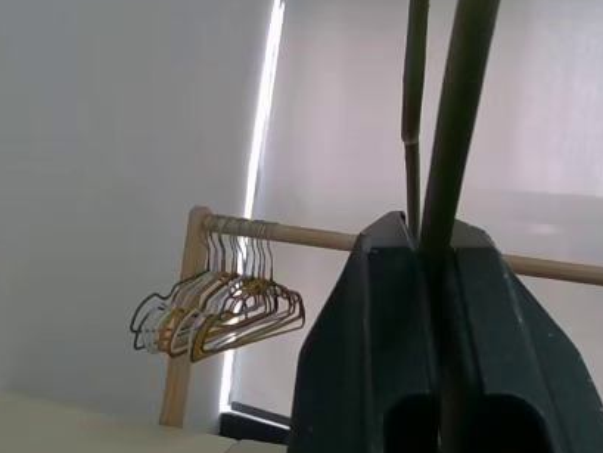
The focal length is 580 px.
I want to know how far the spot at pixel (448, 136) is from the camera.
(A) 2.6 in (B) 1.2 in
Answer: (A) 2.6 in
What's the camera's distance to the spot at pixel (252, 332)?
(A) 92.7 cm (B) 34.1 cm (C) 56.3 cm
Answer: (A) 92.7 cm
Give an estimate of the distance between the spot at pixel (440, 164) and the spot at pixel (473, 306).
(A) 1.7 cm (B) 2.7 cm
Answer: (A) 1.7 cm
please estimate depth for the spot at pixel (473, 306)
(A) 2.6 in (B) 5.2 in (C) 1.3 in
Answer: (A) 2.6 in
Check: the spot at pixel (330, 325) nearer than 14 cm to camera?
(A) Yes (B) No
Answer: (A) Yes
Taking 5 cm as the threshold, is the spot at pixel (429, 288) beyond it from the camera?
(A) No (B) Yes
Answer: (B) Yes
